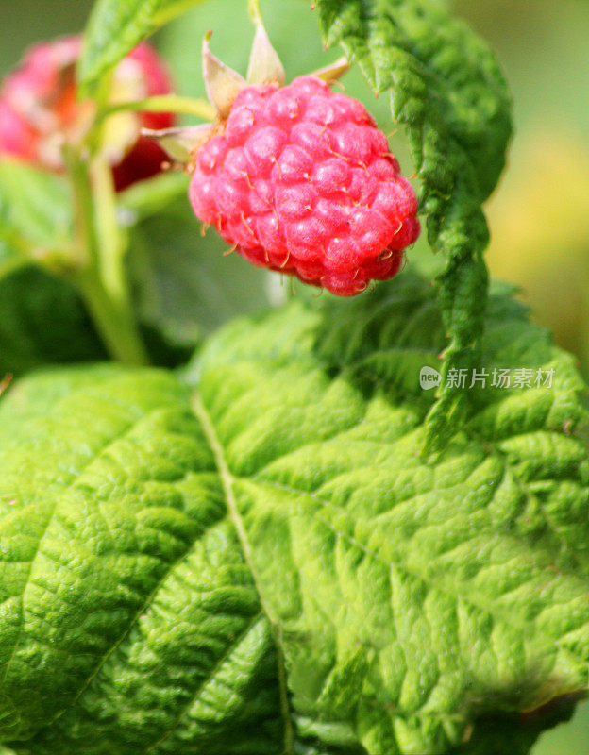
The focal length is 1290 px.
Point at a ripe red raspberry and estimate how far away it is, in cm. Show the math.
Position in the image: (307, 187)
Edges: (220, 123), (401, 259)
Apparent span = sqrt((401 - 220)^2 + (259 - 123)^2) = 226 px
Real span ≈ 2.0 cm
Distance = focal length * real span / apparent span = 1290 * 2.0 / 226 = 11.4 cm
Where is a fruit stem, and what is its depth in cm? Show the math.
Position in the image: (103, 259)
Edges: (71, 149), (124, 362)
Apparent span = sqrt((124 - 71)^2 + (362 - 149)^2) = 219 px
Real span ≈ 2.7 cm
Distance = focal length * real span / apparent span = 1290 * 2.7 / 219 = 15.9 cm
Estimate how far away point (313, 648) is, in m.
0.118
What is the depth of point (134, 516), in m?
0.119
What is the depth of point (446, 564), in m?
0.119
